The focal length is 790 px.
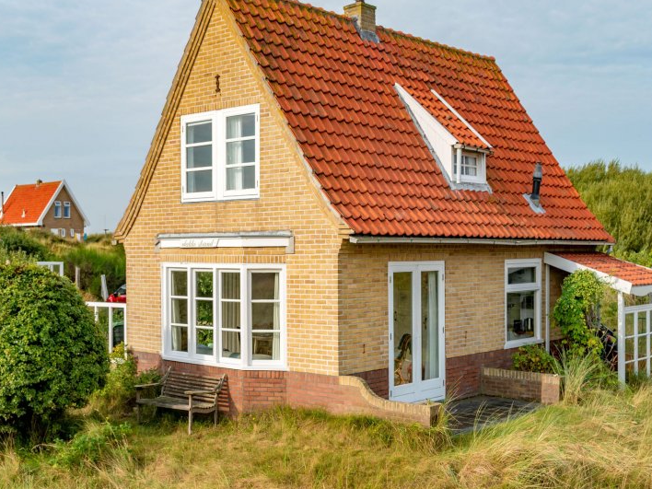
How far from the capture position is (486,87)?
19.9 meters

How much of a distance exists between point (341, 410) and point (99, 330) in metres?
4.38

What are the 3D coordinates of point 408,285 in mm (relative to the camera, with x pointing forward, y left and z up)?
(14462, -1504, -756)

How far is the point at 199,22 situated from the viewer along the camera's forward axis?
15.2 metres

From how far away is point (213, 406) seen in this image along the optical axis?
13685 mm

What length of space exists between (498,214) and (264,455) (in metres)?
7.35

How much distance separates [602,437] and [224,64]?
9.16 meters

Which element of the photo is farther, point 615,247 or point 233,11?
point 615,247

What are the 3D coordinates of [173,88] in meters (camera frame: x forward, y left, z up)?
(15.70, 3.01, 3.08)

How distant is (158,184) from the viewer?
16.1 m

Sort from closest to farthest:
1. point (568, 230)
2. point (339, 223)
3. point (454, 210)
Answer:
point (339, 223), point (454, 210), point (568, 230)

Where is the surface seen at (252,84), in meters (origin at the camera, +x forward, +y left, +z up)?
(14.27, 1.31, 2.88)

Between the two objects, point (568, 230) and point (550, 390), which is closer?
point (550, 390)

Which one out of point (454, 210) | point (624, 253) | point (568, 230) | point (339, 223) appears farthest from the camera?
point (624, 253)

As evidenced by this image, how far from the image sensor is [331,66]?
15.4 meters

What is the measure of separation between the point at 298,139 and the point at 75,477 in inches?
249

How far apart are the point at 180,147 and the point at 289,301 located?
13.6 ft

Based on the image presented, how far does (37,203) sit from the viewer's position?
7000 cm

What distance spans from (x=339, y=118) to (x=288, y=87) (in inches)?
43.7

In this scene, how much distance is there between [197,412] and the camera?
13.6 meters

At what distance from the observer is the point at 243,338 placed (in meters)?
14.0

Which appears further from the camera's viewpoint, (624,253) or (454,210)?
(624,253)

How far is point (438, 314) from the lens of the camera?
48.9 feet
